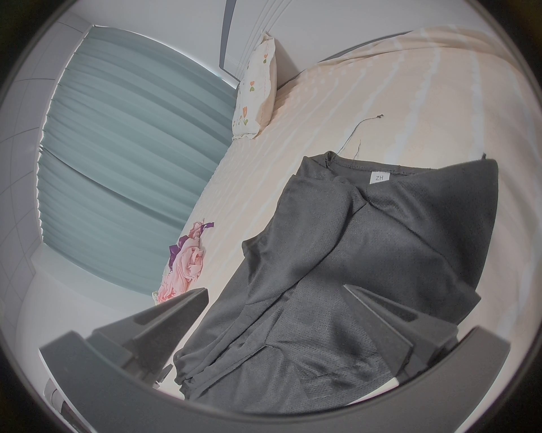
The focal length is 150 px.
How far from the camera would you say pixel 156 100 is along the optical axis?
90.0 cm

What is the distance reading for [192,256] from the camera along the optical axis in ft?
1.36

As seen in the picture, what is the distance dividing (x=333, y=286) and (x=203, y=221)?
63.5 centimetres

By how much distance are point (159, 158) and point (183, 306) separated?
1.66 metres

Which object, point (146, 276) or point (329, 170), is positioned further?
point (146, 276)

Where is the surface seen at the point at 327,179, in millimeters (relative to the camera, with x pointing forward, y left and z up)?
(161, -66, 43)

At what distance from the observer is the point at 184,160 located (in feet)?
4.25

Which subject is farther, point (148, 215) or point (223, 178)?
point (148, 215)

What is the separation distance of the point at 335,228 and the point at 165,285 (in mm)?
747

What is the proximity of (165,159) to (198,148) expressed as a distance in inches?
13.91

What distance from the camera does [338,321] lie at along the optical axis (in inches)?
3.40

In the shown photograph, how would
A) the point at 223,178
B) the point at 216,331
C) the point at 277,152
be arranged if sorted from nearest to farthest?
1. the point at 216,331
2. the point at 277,152
3. the point at 223,178

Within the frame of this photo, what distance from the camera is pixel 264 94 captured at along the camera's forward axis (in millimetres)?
439

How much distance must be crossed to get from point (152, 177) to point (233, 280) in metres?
1.62

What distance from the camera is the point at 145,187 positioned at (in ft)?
4.06

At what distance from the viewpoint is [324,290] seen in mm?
107

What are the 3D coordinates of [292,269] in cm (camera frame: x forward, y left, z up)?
(13.9, -2.2, -5.3)

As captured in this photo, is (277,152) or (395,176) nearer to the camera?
(395,176)

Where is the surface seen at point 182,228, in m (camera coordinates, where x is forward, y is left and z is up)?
(1.593, 1.058, -0.148)

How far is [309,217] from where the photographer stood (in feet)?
0.50

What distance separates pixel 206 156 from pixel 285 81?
3.573 feet

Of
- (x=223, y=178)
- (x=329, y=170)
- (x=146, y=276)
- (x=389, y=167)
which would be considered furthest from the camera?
(x=146, y=276)

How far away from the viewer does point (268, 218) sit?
237 millimetres
